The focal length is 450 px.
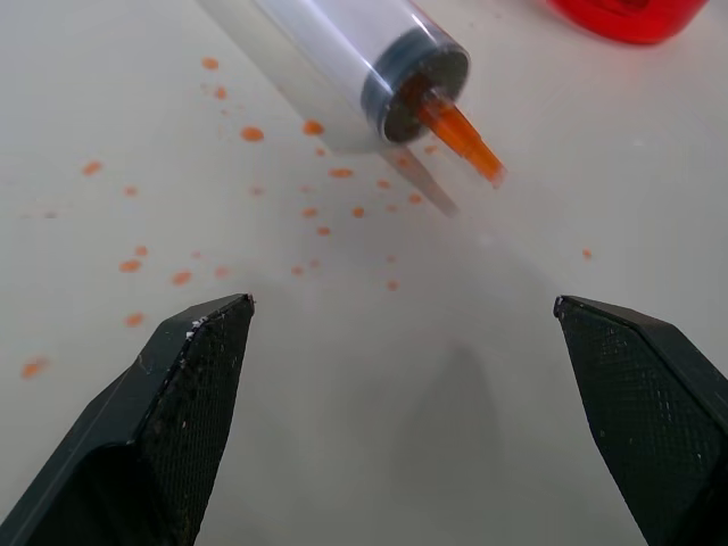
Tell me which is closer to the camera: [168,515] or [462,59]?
[168,515]

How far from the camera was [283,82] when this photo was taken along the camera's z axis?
15.9cm

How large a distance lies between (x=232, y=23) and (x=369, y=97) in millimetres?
70

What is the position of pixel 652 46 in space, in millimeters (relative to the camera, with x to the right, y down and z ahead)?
(148, -118, 227)

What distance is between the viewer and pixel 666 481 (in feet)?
0.210

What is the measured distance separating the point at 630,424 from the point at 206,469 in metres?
0.070

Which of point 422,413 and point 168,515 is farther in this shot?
point 422,413

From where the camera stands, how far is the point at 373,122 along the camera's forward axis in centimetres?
14.1

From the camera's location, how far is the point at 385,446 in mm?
103

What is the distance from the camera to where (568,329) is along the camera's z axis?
0.098 metres

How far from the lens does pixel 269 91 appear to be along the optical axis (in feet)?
0.512

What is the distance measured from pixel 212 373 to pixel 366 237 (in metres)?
0.073

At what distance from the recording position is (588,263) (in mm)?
145

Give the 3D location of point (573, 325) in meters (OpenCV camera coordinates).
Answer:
(0.045, 0.011, 0.096)

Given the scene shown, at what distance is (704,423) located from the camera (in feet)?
0.192

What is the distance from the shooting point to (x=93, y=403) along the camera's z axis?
6.3cm

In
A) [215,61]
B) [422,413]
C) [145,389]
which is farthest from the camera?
[215,61]

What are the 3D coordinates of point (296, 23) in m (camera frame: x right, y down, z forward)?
(-0.022, -0.083, 0.146)

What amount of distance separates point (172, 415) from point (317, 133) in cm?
11.3

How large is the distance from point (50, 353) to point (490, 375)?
0.358 ft

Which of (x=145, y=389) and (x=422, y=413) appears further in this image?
(x=422, y=413)

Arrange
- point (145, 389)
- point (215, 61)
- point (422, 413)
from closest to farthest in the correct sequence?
point (145, 389), point (422, 413), point (215, 61)

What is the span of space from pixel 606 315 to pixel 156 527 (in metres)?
0.083
